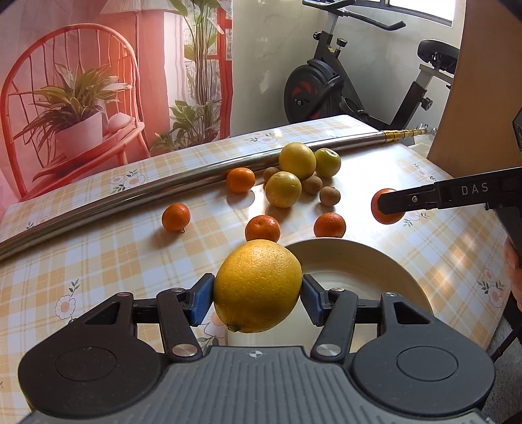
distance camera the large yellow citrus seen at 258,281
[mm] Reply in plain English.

About 119 millimetres.

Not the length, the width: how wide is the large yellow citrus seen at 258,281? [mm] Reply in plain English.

Maybe 46 millimetres.

